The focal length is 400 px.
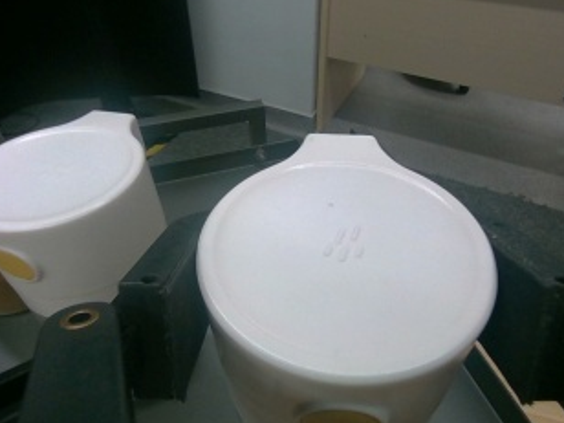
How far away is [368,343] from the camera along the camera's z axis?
0.204 feet

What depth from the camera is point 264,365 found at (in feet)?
0.21

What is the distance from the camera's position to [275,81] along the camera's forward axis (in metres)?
1.70

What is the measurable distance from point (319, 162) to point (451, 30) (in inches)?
56.75

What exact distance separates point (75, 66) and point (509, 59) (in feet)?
4.87

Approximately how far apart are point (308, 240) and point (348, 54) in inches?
61.70

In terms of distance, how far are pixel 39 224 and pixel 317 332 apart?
9.7 cm

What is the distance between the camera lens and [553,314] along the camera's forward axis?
6.6 cm

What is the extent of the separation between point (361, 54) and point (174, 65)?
738 millimetres

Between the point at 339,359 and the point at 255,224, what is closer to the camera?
the point at 339,359

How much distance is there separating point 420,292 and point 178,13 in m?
1.66

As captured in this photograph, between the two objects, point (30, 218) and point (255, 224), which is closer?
point (255, 224)

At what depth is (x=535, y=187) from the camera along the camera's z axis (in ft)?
5.01

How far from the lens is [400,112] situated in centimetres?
193.2

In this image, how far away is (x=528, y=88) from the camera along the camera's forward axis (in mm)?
1306

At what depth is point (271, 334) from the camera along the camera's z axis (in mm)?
64

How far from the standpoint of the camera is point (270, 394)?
0.07 metres

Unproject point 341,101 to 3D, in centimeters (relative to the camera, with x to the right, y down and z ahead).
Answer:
(29.3, -53.8, 194.1)

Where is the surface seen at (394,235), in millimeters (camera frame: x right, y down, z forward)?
(23, 5, 79)

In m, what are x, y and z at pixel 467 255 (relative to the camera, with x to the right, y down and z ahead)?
(0.035, 0.008, 0.074)

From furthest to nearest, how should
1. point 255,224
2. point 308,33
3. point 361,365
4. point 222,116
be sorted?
1. point 308,33
2. point 222,116
3. point 255,224
4. point 361,365

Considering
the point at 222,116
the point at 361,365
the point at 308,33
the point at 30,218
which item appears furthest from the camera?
the point at 308,33
